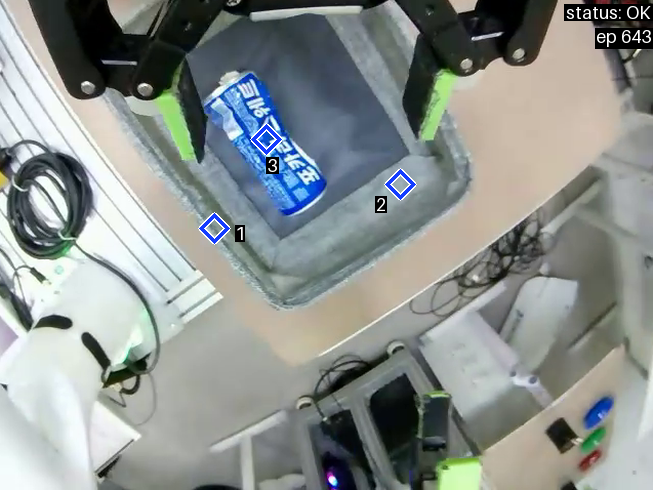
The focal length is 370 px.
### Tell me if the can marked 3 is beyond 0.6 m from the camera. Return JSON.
{"answer": false}

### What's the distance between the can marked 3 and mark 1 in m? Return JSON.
{"answer_m": 0.086}

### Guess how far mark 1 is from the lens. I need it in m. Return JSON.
{"answer_m": 0.298}

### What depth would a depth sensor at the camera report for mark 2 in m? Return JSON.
{"answer_m": 0.370}

